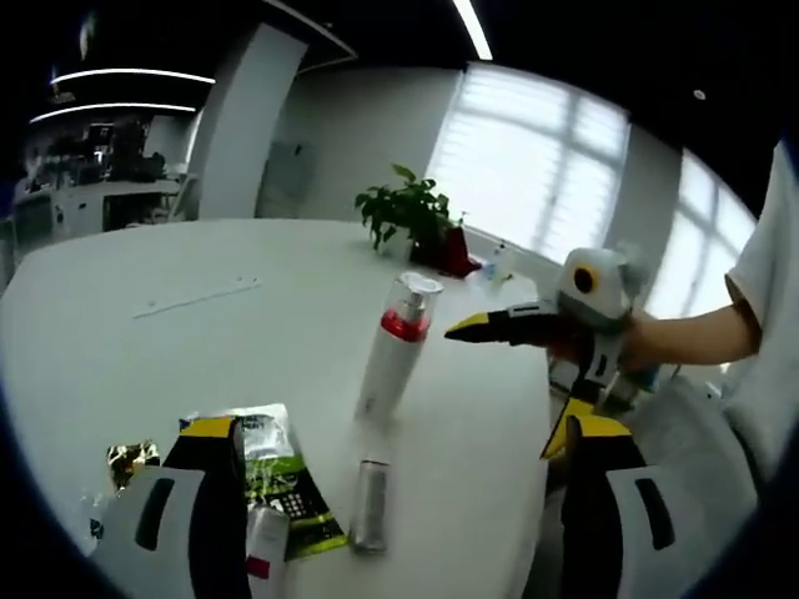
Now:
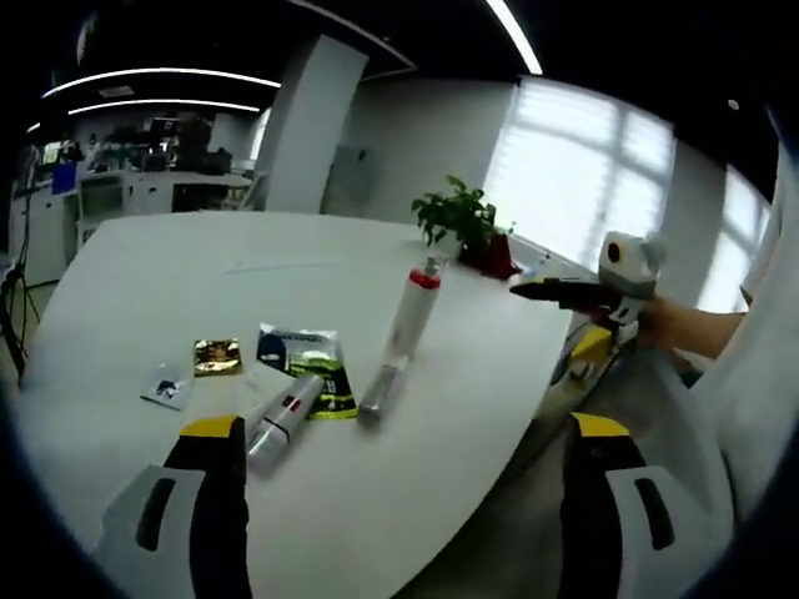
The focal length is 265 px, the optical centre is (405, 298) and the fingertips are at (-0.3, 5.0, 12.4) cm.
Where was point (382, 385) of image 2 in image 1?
[375, 500]
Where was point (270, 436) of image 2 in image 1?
out of view
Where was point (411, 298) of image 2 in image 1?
[386, 353]
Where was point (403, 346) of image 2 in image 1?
[379, 416]
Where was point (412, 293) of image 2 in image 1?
[387, 346]
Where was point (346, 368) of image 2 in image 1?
[309, 467]
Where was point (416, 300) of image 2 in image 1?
[393, 355]
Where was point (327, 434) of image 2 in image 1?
[318, 579]
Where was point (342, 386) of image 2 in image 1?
[312, 498]
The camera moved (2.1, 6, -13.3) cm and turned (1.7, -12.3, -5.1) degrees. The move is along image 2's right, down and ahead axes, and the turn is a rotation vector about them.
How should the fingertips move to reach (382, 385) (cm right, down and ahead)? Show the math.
Match in image 1: (375, 500)
Lens distortion: too large to triangulate
Depth ≈ 29.0 cm
Right of the camera ≈ -2.5 cm
Down from the camera ≈ 9.8 cm
Offset = (right, down, depth) − fingertips = (-2.5, 9.8, 29.0) − (-0.3, 5.0, 12.4) = (-2.2, 4.8, 16.6) cm
Would the fingertips close on that exact spot? no
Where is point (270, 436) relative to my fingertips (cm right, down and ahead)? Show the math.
Match in image 1: out of view, so can't triangulate
Depth ≈ 18.4 cm
Right of the camera ≈ -11.6 cm
Down from the camera ≈ 11.8 cm
Offset = (right, down, depth) − fingertips = (-11.6, 11.8, 18.4) − (-0.3, 5.0, 12.4) = (-11.3, 6.8, 6.0) cm
Would the fingertips close on that exact spot? no
